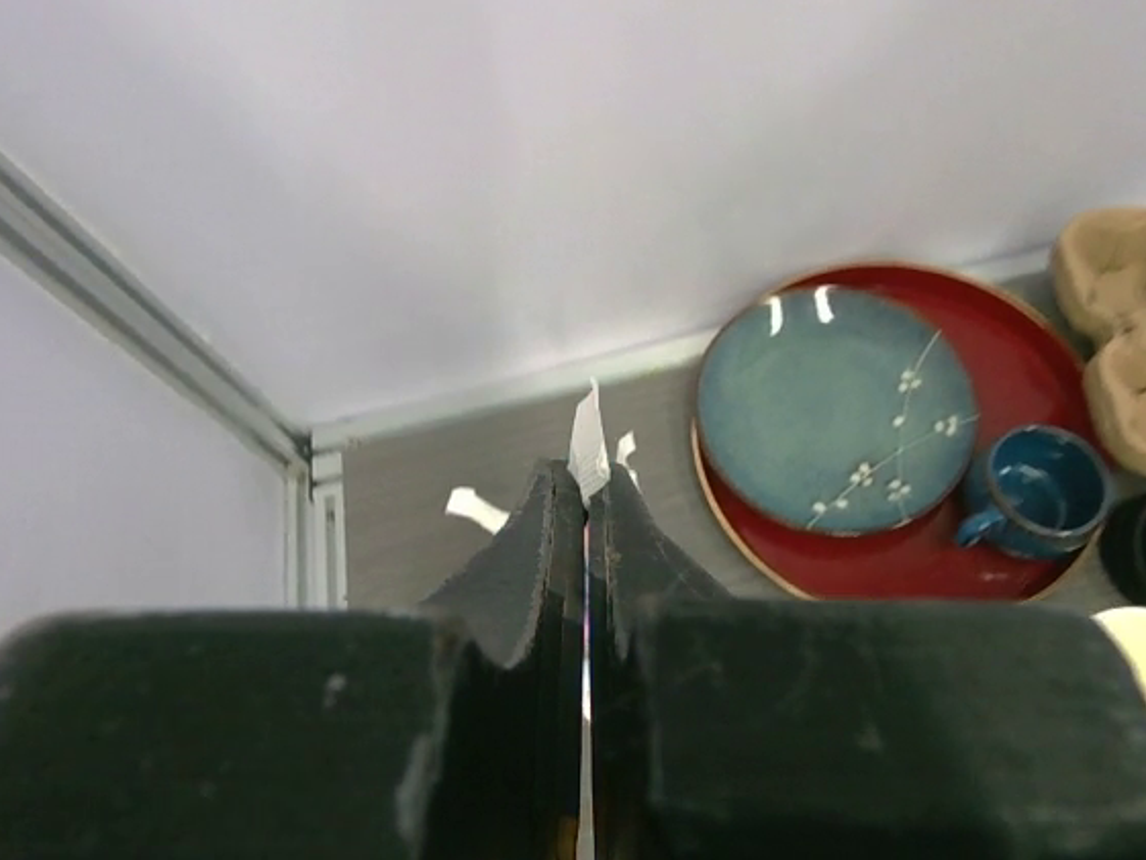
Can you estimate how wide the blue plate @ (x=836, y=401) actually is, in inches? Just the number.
8.1
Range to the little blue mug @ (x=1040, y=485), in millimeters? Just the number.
559
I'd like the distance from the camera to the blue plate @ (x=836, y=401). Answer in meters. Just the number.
0.628
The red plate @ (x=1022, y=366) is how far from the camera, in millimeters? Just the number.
630
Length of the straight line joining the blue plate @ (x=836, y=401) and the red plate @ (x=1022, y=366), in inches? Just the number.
5.9
